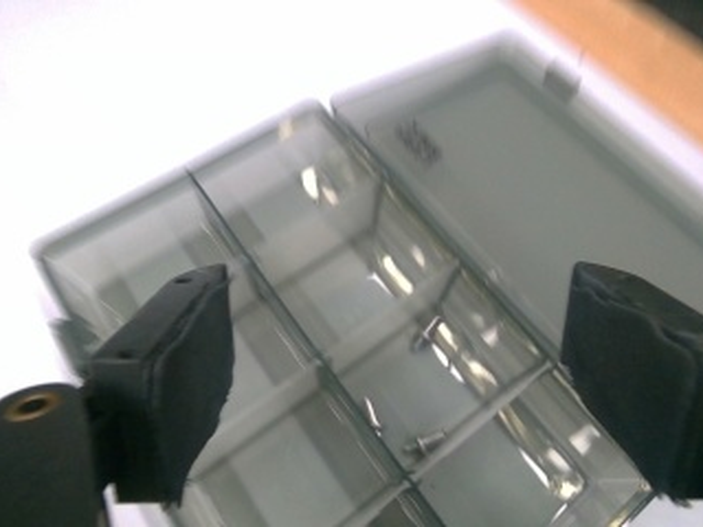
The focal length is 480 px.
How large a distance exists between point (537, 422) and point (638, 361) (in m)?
0.131

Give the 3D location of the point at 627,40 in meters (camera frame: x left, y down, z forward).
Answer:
(-0.173, -0.140, 0.297)

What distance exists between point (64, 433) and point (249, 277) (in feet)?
0.523

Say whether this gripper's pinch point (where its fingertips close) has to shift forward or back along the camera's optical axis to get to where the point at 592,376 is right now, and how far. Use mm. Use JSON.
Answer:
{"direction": "back", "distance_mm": 26}

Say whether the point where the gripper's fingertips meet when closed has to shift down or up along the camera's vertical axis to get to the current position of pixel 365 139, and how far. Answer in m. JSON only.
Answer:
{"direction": "up", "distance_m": 0.063}

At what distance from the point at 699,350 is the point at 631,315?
1.3cm

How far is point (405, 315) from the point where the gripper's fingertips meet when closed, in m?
0.099

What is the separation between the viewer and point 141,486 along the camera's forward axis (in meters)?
0.066

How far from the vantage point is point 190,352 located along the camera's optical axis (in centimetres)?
7.5

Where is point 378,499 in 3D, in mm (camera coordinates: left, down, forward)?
(-10, 89, 179)

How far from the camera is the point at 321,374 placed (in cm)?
19.7

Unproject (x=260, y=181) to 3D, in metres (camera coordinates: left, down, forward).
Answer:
(0.045, -0.041, 0.238)

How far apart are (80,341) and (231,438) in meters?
0.066

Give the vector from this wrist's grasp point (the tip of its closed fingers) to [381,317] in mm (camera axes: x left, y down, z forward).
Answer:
(-3, 15, 96)

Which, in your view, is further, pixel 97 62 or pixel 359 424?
pixel 97 62

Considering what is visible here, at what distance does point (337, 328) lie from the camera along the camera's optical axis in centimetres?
20.7

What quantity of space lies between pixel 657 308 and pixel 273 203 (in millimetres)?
183

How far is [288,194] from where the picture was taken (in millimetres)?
235

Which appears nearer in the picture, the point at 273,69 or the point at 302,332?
the point at 302,332

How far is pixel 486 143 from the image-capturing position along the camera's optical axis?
0.243 metres

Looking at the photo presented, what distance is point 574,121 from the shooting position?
25.1cm

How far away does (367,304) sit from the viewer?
21.2 centimetres

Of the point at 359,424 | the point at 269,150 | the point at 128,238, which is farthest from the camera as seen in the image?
the point at 269,150

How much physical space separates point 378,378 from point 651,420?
133 millimetres

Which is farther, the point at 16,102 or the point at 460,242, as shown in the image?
the point at 16,102

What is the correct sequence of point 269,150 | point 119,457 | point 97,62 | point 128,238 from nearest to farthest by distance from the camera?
point 119,457 → point 128,238 → point 269,150 → point 97,62

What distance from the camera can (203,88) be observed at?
0.866 feet
